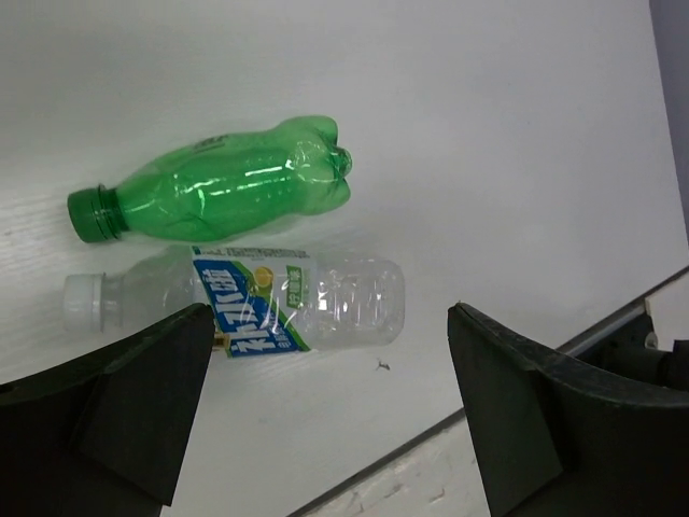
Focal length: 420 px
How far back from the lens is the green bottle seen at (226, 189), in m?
0.236 m.
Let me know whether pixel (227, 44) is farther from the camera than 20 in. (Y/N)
N.
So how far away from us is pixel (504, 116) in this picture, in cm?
41.5 cm.
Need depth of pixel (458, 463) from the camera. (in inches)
14.9 in.
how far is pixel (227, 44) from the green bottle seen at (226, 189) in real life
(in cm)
11.9 cm.
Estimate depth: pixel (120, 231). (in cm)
23.4 cm.
